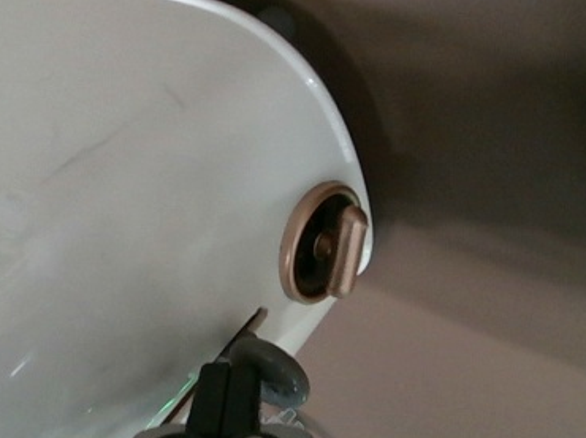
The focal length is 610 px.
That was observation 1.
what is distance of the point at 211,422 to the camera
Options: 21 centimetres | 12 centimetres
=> 12 centimetres
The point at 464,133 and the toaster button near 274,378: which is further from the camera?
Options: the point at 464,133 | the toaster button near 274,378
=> the point at 464,133
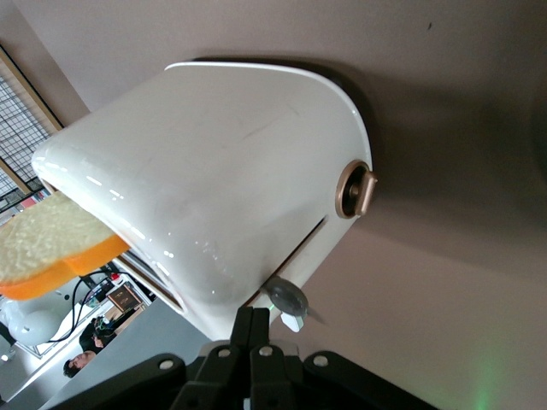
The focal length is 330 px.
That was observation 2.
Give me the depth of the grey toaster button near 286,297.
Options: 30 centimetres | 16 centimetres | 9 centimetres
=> 16 centimetres
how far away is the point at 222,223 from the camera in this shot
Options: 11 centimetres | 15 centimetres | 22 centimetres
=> 15 centimetres
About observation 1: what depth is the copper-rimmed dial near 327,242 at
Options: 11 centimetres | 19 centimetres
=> 19 centimetres
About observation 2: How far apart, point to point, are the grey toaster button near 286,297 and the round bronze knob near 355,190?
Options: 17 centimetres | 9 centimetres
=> 9 centimetres
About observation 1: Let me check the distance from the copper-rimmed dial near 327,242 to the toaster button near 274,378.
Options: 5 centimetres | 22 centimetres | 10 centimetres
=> 5 centimetres
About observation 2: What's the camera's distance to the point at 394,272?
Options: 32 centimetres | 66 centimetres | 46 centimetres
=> 32 centimetres
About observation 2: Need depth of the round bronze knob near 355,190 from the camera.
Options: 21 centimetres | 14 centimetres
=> 21 centimetres
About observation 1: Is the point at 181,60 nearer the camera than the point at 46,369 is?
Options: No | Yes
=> No
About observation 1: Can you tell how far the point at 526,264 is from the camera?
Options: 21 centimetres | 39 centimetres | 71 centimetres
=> 21 centimetres
